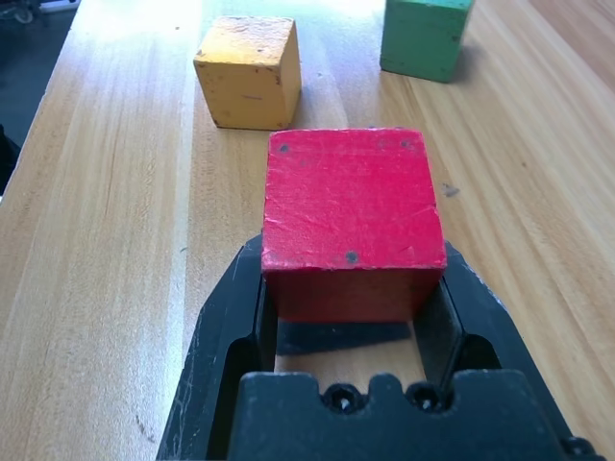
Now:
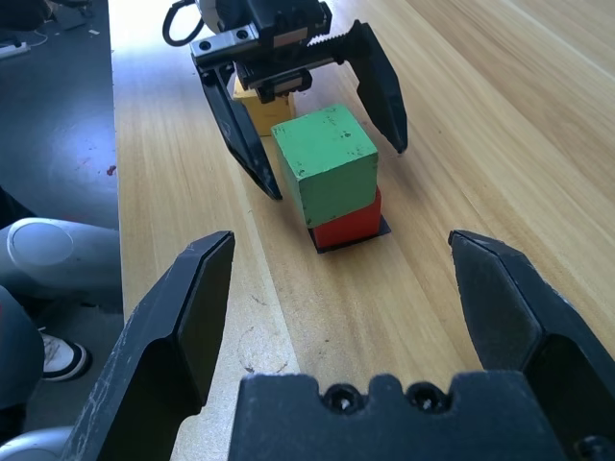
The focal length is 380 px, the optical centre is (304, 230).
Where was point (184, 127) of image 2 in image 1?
[137, 99]
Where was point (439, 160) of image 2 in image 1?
[518, 213]
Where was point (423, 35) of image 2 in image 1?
[512, 14]
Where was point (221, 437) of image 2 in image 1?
out of view
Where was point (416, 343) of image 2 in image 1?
out of view
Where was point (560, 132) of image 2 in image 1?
out of view
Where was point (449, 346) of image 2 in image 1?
out of view
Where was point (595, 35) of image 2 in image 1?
out of view
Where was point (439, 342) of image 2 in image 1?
out of view
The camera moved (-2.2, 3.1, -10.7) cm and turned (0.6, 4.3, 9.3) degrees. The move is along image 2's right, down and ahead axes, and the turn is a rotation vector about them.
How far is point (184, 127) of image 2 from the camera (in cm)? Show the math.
In image 1: (137, 99)
Lens distortion: small
Corrected for the turn = (137, 99) rotated by (-0.6, -4.3, -9.3) degrees = (83, 130)
Shift in x = 83 - 184 = -101 px
Pixels from centre = 83 - 304 = -221 px
Depth = (focal length * move right - pixels from centre * move ahead) / shift = (380 * (-2.2) - (-221) * (-10.7)) / (-101) = (-836 - 2364.7) / (-101) = -3200.7 / (-101) = 31.7 cm
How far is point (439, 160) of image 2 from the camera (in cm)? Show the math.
In image 1: (518, 213)
Lens distortion: small
Corrected for the turn = (518, 213) rotated by (-0.6, -4.3, -9.3) degrees = (477, 187)
Shift in x = 477 - 439 = 38 px
Pixels from centre = 477 - 304 = 173 px
Depth = (focal length * move right - pixels from centre * move ahead) / shift = (380 * (-2.2) - 173 * (-10.7)) / 38 = (-836 - (-1851.1)) / 38 = 1015.1 / 38 = 26.7 cm
